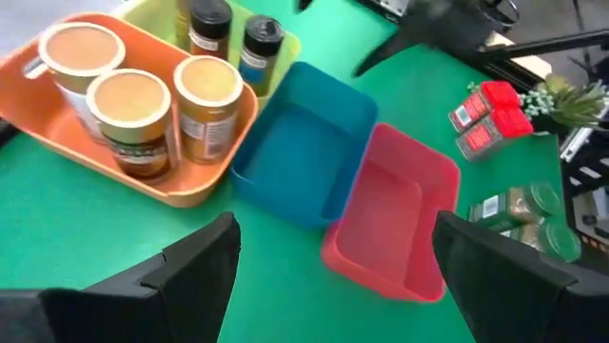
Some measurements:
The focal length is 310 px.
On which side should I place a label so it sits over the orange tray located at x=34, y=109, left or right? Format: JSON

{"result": "left"}

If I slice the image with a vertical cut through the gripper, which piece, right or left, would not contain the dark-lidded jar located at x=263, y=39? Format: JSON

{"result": "right"}

